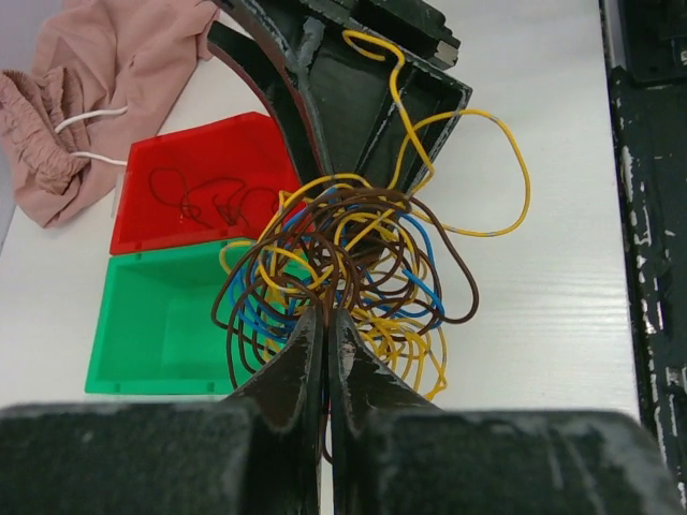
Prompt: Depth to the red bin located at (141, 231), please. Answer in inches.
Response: 17.3 in

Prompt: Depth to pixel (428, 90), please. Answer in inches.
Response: 6.9 in

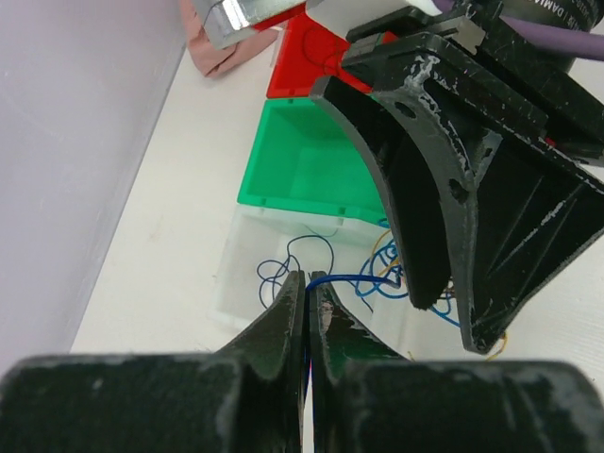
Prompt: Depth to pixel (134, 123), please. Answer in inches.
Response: 26.0 in

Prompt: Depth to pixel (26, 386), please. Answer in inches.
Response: 1.3 in

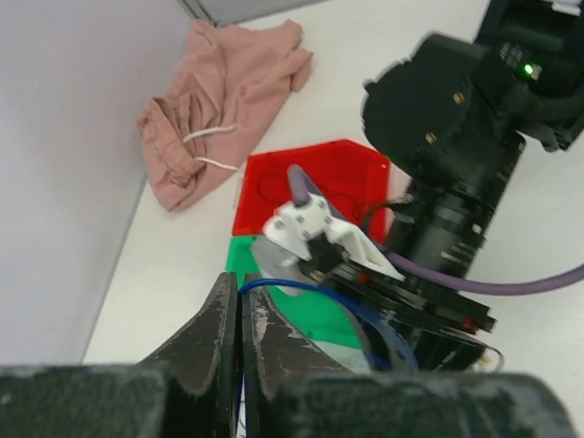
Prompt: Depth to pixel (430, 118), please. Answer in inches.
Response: 9.2 in

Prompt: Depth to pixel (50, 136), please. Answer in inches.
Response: 26.5 in

